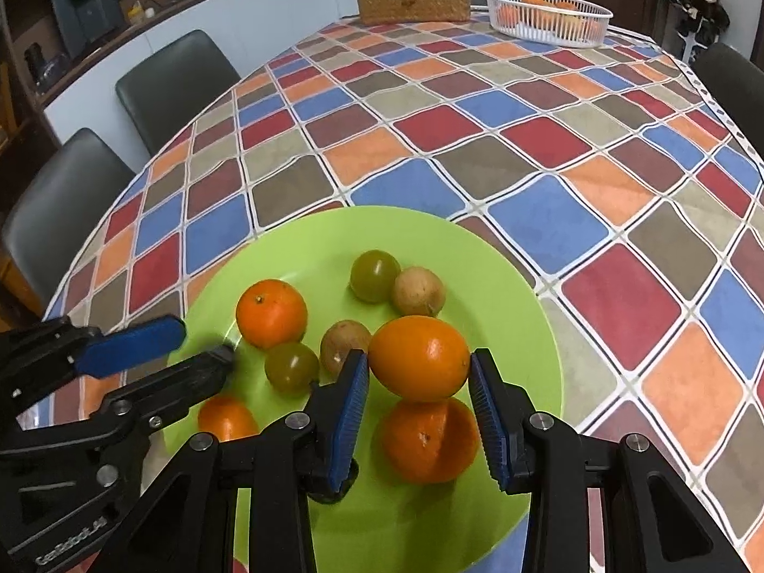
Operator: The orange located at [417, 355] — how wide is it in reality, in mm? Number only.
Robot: 36
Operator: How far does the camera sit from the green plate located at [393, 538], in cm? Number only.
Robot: 10.8
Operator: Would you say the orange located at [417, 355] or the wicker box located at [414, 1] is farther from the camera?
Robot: wicker box
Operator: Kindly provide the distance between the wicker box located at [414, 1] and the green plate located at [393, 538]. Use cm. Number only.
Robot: 83.1
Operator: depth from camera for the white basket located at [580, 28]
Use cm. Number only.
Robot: 44.1
